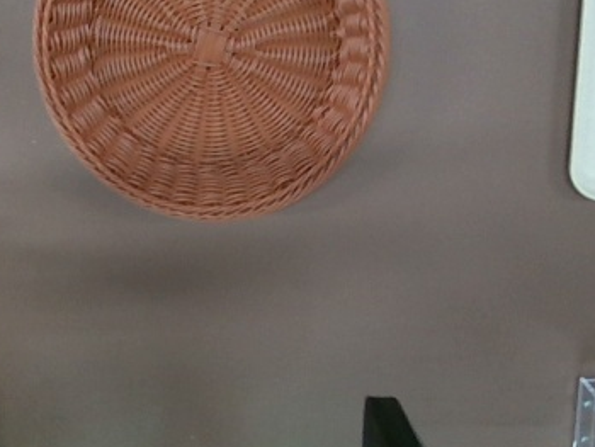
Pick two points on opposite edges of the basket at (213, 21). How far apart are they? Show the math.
True size ≈ 28.9 cm
Edge pixels: (36, 37), (388, 37)
Size in pixels = 388 − 36 = 352 px
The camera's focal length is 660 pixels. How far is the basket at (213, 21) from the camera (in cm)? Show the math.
Distance = focal length × true size ÷ size in pixels = 660 × 28.9 ÷ 352 = 54.2 cm
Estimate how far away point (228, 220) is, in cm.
58.2
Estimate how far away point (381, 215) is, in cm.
62.6
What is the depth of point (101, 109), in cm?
59.8
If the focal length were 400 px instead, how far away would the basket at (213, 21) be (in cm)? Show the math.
Distance = focal length × true size ÷ size in pixels = 400 × 28.9 ÷ 352 = 32.8 cm
